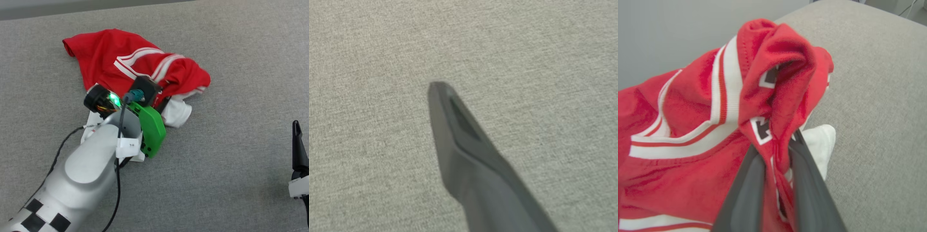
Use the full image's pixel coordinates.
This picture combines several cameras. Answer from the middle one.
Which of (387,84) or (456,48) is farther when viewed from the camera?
(456,48)

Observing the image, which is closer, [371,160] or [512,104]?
[371,160]

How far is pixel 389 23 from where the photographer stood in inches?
9.46

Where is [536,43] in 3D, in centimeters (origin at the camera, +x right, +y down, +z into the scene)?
(4.2, -4.4, 23.5)

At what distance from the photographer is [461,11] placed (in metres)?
0.252

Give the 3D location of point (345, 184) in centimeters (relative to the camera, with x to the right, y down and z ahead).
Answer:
(-5.2, 3.2, 16.3)

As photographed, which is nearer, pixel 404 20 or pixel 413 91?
pixel 413 91

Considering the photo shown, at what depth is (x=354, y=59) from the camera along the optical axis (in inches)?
8.47

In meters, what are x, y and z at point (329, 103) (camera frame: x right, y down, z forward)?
(-0.072, -0.005, 0.191)

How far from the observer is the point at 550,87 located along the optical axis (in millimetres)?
212

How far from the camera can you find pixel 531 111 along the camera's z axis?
200mm

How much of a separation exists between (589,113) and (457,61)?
0.229 ft

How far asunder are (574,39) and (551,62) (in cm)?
2.8

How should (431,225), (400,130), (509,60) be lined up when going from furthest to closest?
(509,60), (400,130), (431,225)

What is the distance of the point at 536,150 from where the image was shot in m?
0.185

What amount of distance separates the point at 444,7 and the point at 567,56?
83 millimetres

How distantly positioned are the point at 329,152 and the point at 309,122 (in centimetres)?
2.3

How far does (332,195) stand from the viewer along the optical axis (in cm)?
15.9

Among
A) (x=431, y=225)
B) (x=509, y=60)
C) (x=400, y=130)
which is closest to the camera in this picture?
(x=431, y=225)

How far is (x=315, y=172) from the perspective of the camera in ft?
0.541

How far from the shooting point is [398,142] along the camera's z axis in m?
0.180

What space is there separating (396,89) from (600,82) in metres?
0.105

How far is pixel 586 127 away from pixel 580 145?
1.1cm
